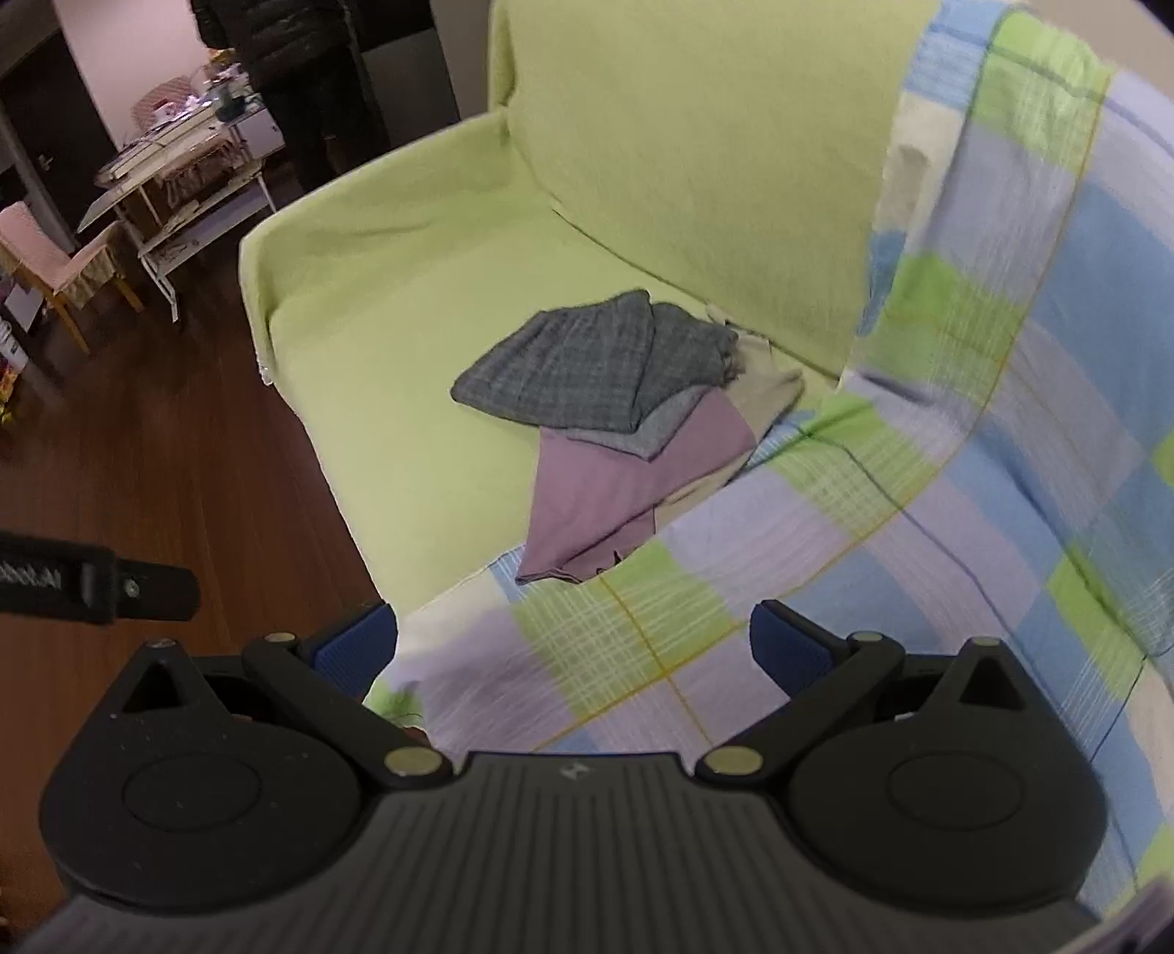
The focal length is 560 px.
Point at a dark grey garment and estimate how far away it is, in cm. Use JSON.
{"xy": [588, 365], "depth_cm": 58.2}
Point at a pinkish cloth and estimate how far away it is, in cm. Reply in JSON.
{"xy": [596, 494], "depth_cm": 50.3}
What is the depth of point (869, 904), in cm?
3.4
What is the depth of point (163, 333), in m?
1.749
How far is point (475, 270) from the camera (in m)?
0.795
